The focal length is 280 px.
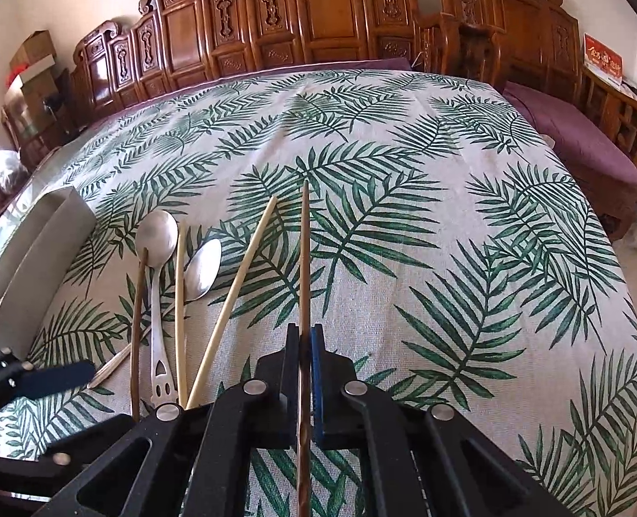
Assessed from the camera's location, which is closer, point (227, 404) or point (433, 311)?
point (227, 404)

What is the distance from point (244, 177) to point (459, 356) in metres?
0.225

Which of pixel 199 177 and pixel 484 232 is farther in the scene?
pixel 199 177

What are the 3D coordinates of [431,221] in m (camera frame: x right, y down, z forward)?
(0.081, -0.026, 0.187)

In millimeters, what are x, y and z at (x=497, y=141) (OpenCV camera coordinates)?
(209, -136, 253)

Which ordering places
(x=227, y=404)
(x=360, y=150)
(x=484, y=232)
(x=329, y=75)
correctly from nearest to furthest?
(x=227, y=404), (x=484, y=232), (x=360, y=150), (x=329, y=75)

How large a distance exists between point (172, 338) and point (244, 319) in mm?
50

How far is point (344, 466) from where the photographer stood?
0.333 ft

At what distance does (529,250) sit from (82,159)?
757 millimetres

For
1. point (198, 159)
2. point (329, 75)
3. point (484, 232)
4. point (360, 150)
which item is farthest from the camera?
point (329, 75)

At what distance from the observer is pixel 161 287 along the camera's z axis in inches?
6.98

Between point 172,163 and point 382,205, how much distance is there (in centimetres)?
25.5

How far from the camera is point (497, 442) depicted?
9.4cm

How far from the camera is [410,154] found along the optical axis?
239 mm

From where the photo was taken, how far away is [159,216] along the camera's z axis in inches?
7.93

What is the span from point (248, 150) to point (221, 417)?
0.272 m

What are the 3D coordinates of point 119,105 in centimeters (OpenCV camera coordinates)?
(-117.1, -93.1, 115.7)

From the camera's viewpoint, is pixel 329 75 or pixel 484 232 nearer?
pixel 484 232

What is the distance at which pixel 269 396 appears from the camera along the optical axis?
76 mm

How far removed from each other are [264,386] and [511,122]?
16.77 inches

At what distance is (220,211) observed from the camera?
21.8 centimetres

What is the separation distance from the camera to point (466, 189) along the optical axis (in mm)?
205

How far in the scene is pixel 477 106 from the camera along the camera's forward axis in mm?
319
